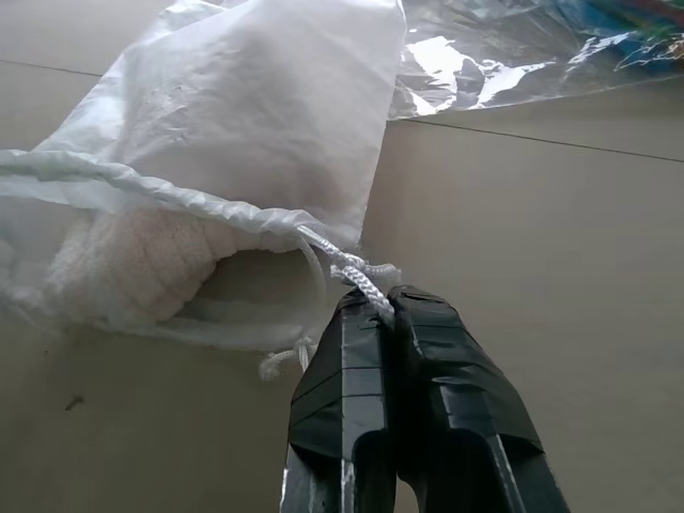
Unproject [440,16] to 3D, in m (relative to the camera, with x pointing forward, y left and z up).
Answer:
(0.284, -0.070, 0.163)

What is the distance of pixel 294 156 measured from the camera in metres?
0.161

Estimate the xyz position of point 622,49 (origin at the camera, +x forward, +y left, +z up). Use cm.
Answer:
(23.8, -16.3, 11.8)

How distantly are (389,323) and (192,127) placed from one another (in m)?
0.114

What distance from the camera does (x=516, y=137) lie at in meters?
0.234

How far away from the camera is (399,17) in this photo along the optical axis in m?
0.221

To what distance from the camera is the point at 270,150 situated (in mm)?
159

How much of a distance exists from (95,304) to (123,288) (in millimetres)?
13

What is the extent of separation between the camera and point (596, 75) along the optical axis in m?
0.243

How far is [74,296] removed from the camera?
0.145 m

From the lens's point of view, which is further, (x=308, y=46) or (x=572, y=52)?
(x=572, y=52)

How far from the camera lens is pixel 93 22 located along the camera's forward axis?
0.386 meters

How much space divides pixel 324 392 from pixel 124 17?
1.455ft

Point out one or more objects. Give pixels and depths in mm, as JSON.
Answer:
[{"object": "towel", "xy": [139, 267], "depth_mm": 141}]

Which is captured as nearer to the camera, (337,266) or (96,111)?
(337,266)

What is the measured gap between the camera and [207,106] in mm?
157

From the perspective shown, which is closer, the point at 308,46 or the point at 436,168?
the point at 308,46

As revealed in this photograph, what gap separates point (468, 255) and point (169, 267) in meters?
0.131
